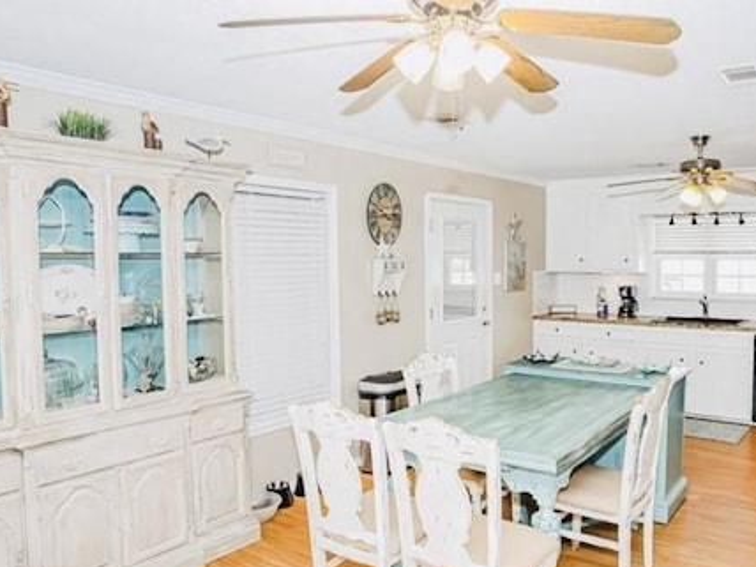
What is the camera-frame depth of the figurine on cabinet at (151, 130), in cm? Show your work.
Edges: (148, 112), (151, 149)
True span across the line of sight ≈ 17.9 cm
Span in the image = √((151 − 148)² + (149 − 112)²) = 37 px
Focal length ≈ 680 px
Distance from the camera = focal length × true span / span in the image = 680 × 17.9 / 37 = 329.0 cm
